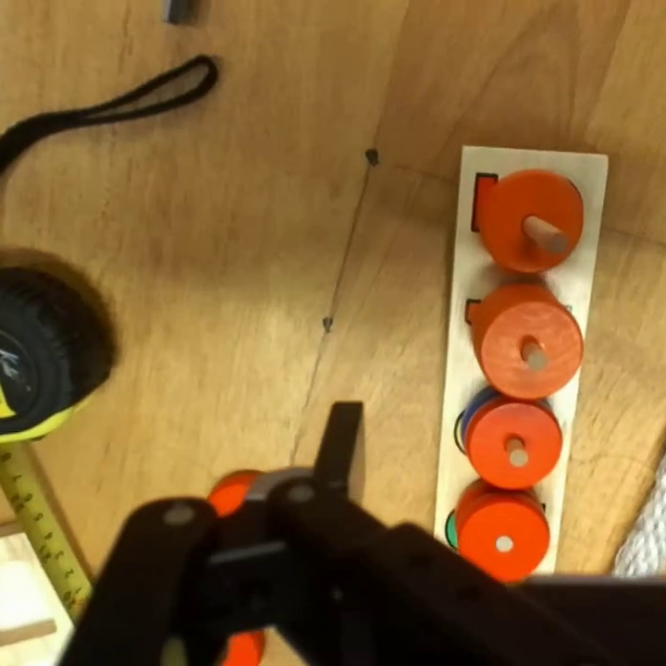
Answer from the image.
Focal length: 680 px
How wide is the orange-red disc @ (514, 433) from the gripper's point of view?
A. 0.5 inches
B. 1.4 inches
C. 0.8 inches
B
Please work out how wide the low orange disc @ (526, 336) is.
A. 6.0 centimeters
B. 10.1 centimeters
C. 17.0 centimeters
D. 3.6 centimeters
D
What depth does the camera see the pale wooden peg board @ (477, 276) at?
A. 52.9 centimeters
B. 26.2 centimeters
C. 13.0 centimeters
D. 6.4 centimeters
B
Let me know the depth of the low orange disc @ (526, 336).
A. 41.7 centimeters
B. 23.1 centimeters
B
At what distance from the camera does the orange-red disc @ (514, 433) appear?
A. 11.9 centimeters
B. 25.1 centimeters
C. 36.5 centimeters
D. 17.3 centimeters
B
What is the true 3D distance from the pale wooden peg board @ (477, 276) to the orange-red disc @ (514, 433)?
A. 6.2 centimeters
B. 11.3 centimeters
A
